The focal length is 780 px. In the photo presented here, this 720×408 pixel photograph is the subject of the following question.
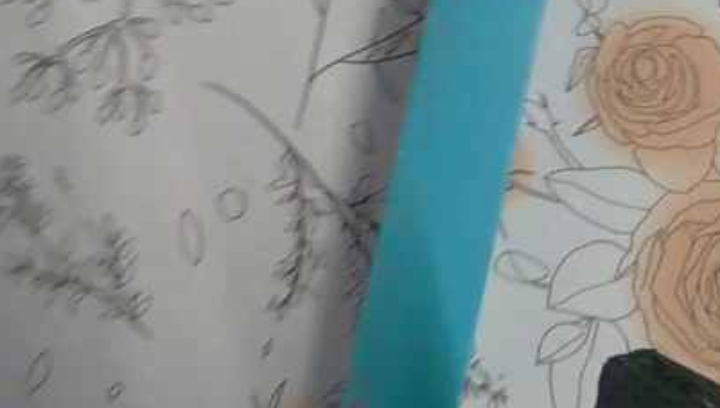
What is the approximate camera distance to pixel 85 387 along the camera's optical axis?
16.5 cm

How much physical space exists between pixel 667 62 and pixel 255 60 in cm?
8.1

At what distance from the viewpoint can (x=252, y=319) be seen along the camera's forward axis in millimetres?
164

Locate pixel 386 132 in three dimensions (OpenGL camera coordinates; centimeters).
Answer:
(0.5, 1.5, -16.3)

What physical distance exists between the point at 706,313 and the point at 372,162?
68 mm

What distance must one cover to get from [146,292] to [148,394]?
0.022 metres

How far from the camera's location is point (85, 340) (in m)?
0.164

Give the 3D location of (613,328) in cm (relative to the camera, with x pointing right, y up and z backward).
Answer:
(4.7, -2.3, -16.4)

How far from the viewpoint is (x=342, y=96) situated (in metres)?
0.163

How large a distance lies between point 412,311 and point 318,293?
0.78 inches

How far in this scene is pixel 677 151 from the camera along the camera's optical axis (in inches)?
6.41

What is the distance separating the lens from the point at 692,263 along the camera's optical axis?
6.44 inches

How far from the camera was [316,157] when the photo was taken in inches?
6.42

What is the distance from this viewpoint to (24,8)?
162mm

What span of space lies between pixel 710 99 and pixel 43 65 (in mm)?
137

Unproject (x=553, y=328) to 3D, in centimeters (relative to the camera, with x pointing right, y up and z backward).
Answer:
(3.7, -2.4, -16.4)

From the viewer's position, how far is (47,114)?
0.534 feet

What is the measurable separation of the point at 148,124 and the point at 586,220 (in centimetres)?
9.1
